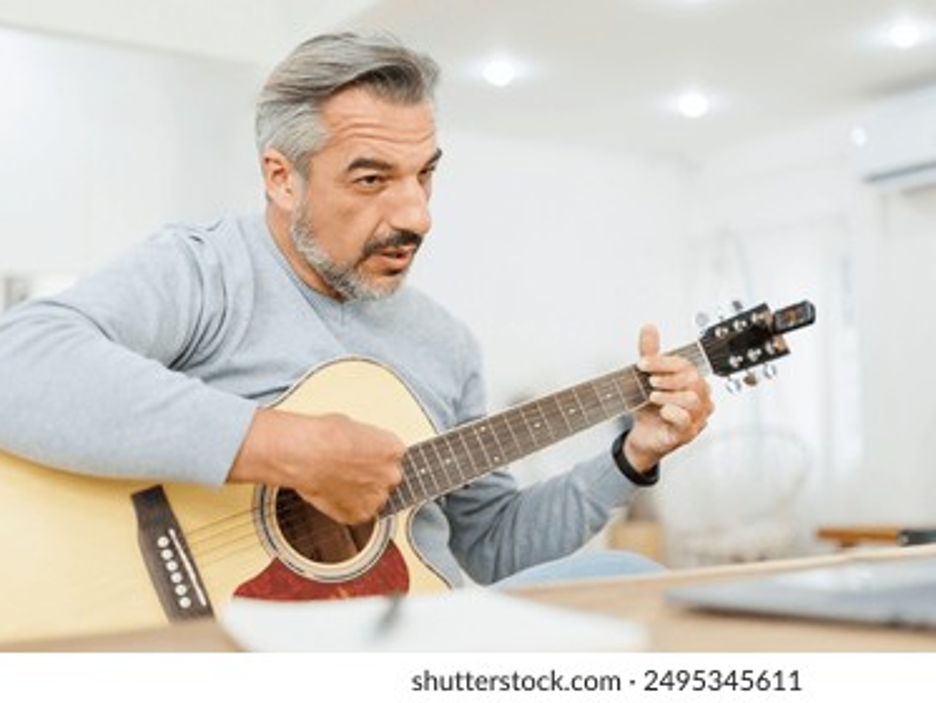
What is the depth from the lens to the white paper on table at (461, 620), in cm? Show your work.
Opposite edges: (220, 626), (641, 626)
Physical size across the line of sight: about 14.8 cm
Size in the image = 641 - 220 = 421 px
Focal length: about 1270 px
Depth = focal length * physical size / size in the image = 1270 * 14.8 / 421 = 44.6 cm
